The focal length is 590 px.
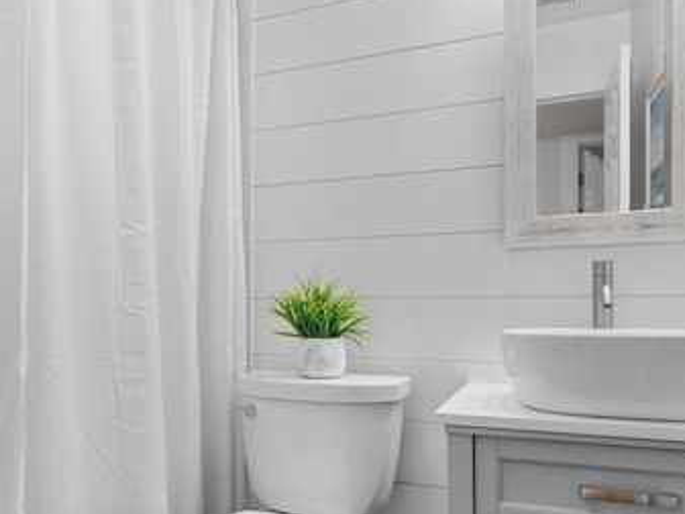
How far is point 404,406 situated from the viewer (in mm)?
1673

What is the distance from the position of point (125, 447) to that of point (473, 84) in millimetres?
1322

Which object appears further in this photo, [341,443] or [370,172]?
[370,172]

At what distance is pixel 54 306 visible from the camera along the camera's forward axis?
114 centimetres

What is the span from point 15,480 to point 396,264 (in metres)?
1.11

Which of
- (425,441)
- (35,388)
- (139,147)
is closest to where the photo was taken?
(35,388)

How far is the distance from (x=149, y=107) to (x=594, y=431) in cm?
131

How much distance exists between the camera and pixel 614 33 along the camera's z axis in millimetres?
1598

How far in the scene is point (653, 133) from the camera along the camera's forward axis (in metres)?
1.53

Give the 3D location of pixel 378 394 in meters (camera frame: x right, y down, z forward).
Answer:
(0.09, 0.36, 1.48)

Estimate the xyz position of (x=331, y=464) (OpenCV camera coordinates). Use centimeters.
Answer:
(-3, 54, 148)

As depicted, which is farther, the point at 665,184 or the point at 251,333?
the point at 251,333

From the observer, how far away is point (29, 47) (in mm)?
1164

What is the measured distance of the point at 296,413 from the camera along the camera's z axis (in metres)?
1.51

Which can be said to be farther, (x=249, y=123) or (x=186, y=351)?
(x=249, y=123)

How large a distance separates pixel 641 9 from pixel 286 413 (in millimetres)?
1362

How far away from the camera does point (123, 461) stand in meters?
1.33

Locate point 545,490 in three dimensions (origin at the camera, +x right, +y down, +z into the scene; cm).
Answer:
(37, 44, 108)

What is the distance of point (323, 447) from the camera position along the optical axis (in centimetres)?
148

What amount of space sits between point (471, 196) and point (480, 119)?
21 centimetres

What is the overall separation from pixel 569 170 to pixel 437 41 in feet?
1.71

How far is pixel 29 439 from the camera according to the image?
111cm

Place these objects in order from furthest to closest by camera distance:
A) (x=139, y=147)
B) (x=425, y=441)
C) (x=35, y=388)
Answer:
(x=425, y=441)
(x=139, y=147)
(x=35, y=388)
